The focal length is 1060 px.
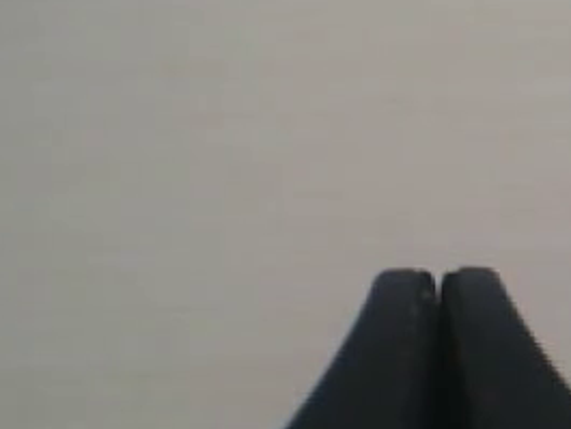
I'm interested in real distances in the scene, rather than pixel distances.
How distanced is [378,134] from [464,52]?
74mm

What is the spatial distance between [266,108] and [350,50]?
0.189 ft

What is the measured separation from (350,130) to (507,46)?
0.098 m

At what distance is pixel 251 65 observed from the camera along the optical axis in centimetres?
48.6

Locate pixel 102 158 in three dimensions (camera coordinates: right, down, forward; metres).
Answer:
(-0.073, -0.023, 0.441)

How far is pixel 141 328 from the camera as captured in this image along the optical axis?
0.369 m

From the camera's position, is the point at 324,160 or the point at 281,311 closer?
the point at 281,311

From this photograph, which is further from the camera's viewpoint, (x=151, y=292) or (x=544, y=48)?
(x=544, y=48)

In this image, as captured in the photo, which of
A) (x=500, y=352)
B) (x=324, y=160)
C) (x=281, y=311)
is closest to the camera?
(x=500, y=352)

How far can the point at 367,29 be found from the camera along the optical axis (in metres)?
0.504

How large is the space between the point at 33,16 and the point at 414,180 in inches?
8.76

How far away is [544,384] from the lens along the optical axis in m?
0.091

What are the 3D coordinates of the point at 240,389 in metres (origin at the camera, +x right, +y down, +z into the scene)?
(-0.013, 0.053, 0.347)

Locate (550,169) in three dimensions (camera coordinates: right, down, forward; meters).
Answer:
(0.105, -0.017, 0.415)

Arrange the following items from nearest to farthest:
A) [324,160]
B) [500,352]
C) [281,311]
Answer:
[500,352], [281,311], [324,160]

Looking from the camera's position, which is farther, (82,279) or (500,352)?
(82,279)

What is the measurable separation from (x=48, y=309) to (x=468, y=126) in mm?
178

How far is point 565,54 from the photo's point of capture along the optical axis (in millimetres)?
476

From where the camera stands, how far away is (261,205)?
0.412 metres

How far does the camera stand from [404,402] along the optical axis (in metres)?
0.090

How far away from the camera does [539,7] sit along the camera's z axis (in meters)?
0.511

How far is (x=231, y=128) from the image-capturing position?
0.451m

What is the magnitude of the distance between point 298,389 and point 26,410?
0.081m
